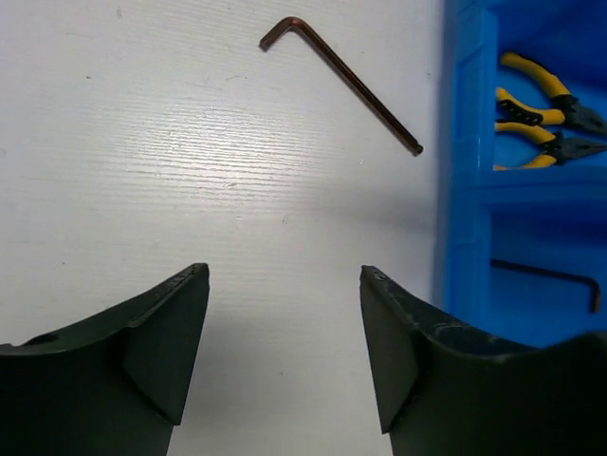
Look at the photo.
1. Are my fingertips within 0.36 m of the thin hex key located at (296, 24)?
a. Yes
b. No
a
